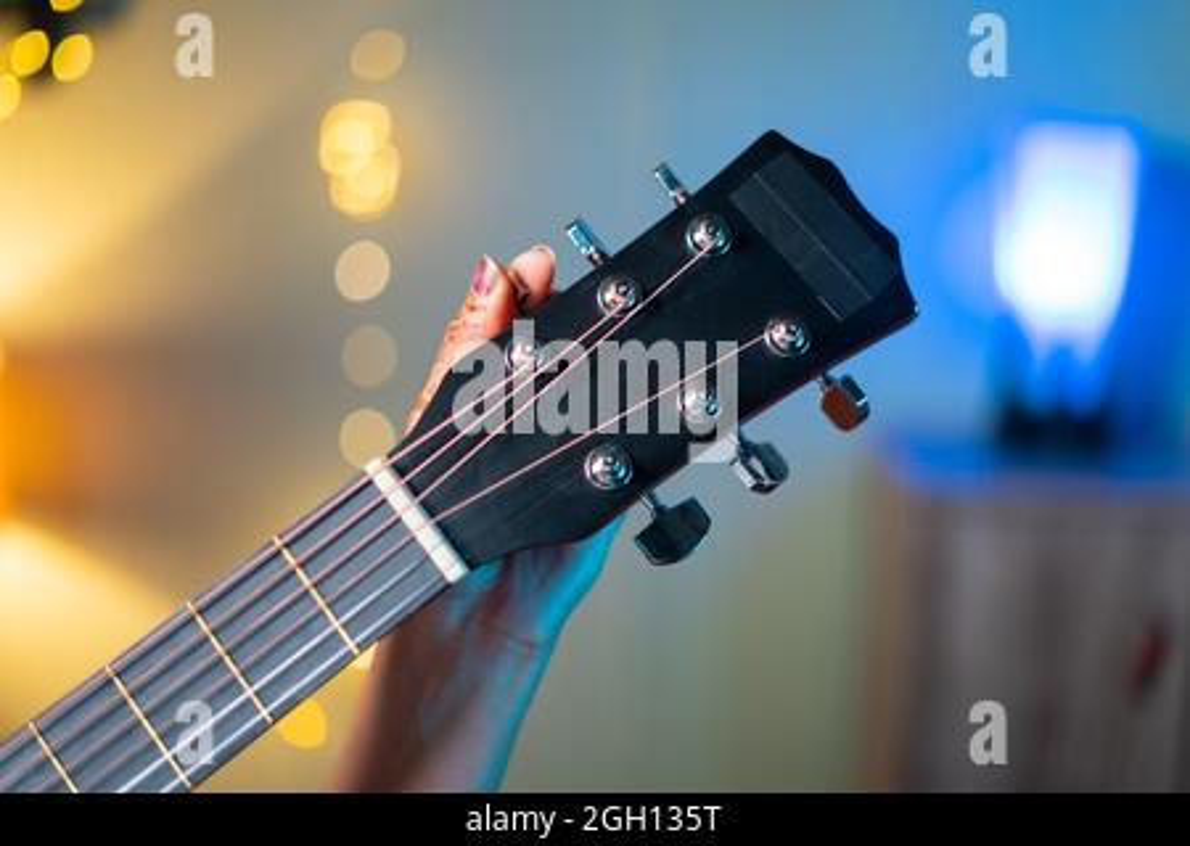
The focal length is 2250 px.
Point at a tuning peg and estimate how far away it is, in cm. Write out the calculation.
Pixel: (673, 530)
Endpoints: (641, 551), (704, 508)
Span in the image = √((704 - 641)² + (551 - 508)²) = 76 px
Physical span ≈ 2.4 cm
Depth = focal length × physical span / span in the image = 2250 × 2.4 / 76 = 71.1 cm
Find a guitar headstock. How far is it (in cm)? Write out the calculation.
Pixel: (659, 360)
Endpoints: (437, 519), (871, 218)
Span in the image = √((871 - 437)² + (519 - 218)²) = 528 px
Physical span ≈ 16.6 cm
Depth = focal length × physical span / span in the image = 2250 × 16.6 / 528 = 70.7 cm
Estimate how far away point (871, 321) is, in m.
0.686
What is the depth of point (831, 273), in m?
0.691
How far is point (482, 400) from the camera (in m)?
0.720
